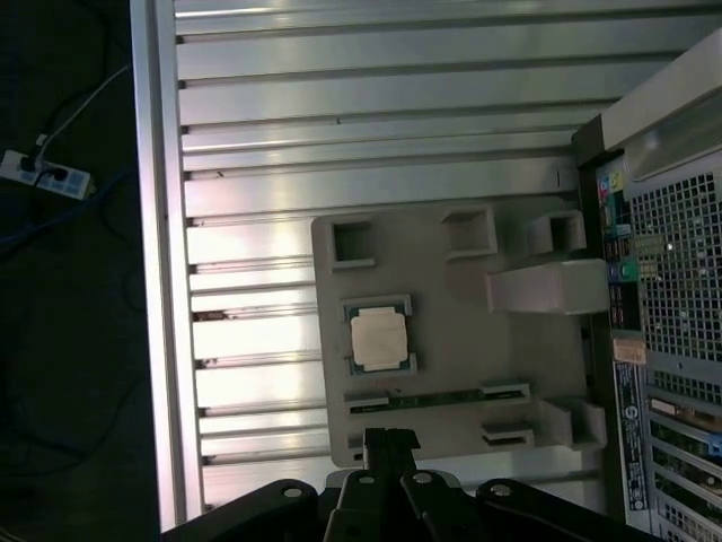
**Question:** Using depth, how far is the spot at pixel (42,75) from the cpu at (378,338) (centimetres)? Return JSON.
**Answer:** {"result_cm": 135.3}

**Question:** depth from camera for the cpu at (378,338)
Answer in centimetres. Return JSON.
**Answer:** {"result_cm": 35.3}

**Question:** Distance of the spot at pixel (583,378) from camera < 70 cm? Return JSON.
**Answer:** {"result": true}

**Question:** depth of the spot at pixel (185,147)
Answer in centimetres. Return JSON.
**Answer:** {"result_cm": 37.8}

